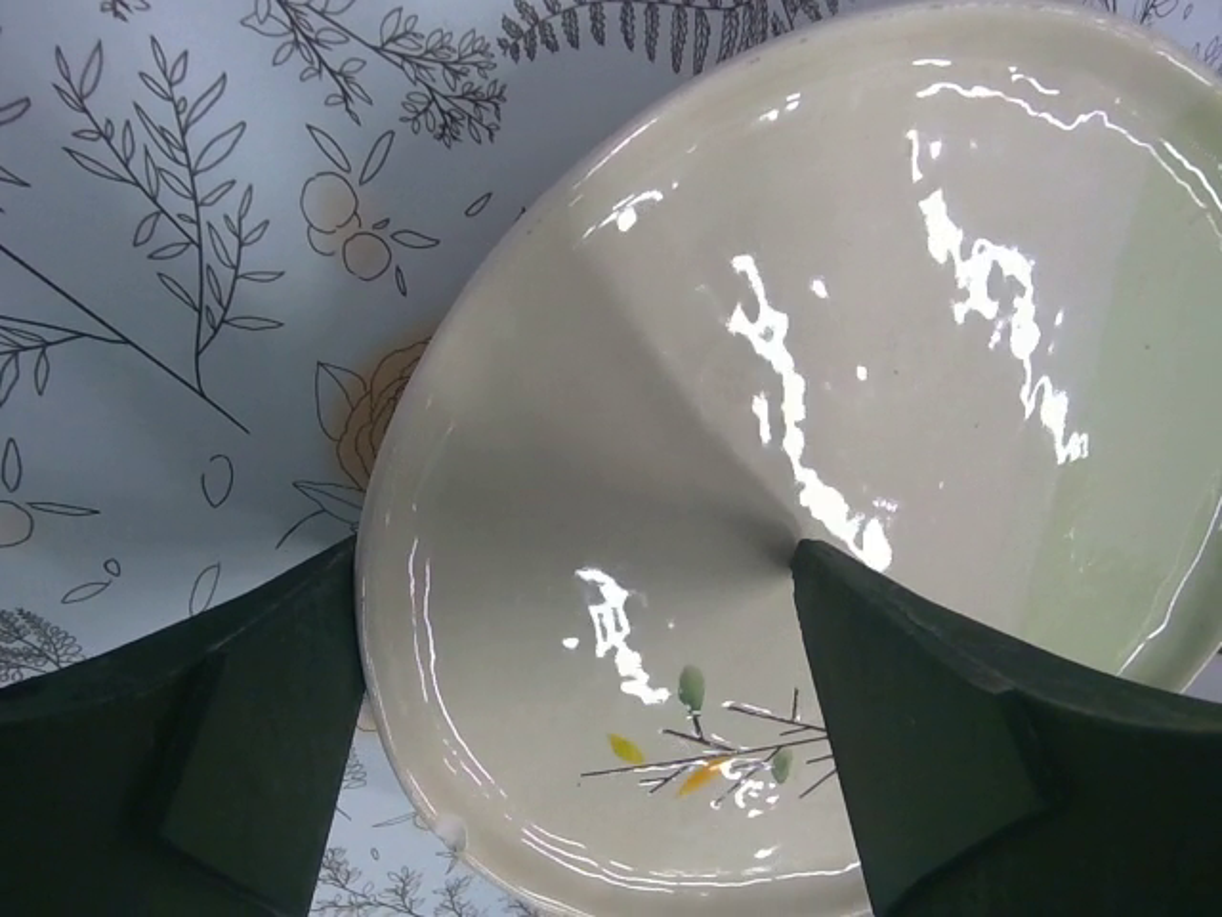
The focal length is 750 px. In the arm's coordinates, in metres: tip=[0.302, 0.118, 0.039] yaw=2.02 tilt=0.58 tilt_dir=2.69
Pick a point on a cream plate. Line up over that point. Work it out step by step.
Cream plate: at (875, 297)
Spot straight below the gripper: (589, 556)
Error right in the image ≈ 0.057 m
Error up in the image ≈ 0.047 m
Image right, in the arm's axes = (cos(yaw), sin(yaw)) = (cos(2.02), sin(2.02)) = (-0.434, 0.901)
Image up, in the arm's axes = (-sin(yaw), cos(yaw)) = (-0.901, -0.434)
Move = error right × image right + error up × image up = 0.057 × (-0.434, 0.901) + 0.047 × (-0.901, -0.434) = (-0.067, 0.031) m
New position = tip + move = (0.302, 0.118) + (-0.067, 0.031) = (0.235, 0.149) m
Distance to move = √((-0.067)² + 0.031²) = 0.074 m
Lined up before the move (within 0.02 m)? 0.074 ≥ 0.02, so no
